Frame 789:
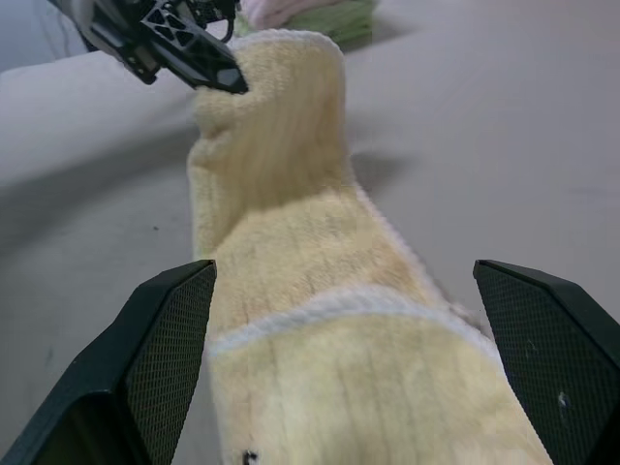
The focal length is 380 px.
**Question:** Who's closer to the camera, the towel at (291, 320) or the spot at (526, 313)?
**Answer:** spot at (526, 313)

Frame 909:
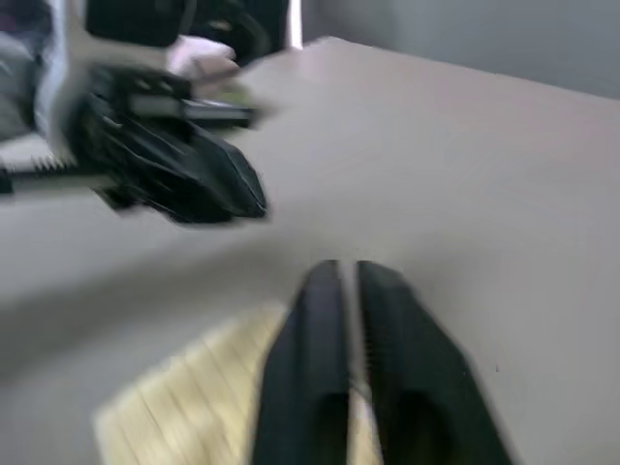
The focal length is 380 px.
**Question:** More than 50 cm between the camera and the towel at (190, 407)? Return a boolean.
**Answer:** False

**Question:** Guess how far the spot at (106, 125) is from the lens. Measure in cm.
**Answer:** 16.1

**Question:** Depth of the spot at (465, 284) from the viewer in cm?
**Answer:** 26.0

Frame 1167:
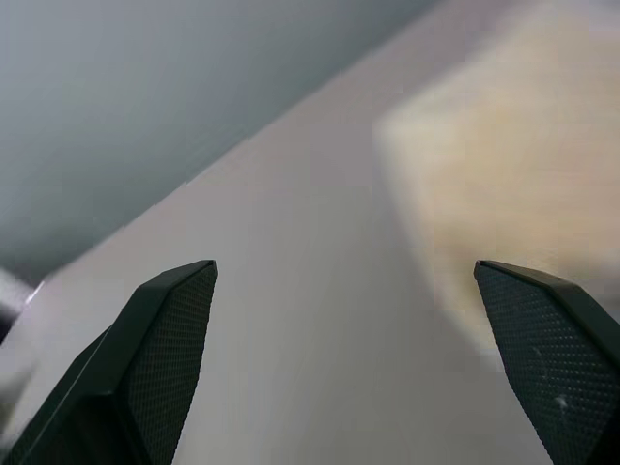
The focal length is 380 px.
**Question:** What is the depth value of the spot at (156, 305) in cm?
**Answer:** 7.0

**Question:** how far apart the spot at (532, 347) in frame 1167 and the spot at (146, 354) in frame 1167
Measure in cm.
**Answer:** 7.4

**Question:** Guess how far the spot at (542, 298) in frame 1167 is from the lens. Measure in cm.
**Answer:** 7.4

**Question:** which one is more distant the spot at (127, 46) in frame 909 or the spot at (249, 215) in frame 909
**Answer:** spot at (127, 46) in frame 909

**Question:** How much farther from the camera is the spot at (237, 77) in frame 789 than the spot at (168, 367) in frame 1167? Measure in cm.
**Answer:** 14.8

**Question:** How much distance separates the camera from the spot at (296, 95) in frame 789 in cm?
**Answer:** 23.7

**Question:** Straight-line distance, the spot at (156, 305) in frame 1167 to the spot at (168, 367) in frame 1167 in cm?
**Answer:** 1.2

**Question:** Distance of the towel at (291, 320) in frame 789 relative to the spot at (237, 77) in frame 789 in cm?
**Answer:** 14.0

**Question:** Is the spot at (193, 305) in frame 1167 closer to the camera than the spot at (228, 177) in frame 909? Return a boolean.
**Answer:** True

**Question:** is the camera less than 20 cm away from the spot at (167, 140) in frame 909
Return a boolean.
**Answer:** True

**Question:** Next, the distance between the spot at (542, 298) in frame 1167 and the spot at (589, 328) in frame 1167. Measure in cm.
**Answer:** 1.0

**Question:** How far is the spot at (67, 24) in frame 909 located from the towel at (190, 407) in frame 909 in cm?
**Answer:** 18.0

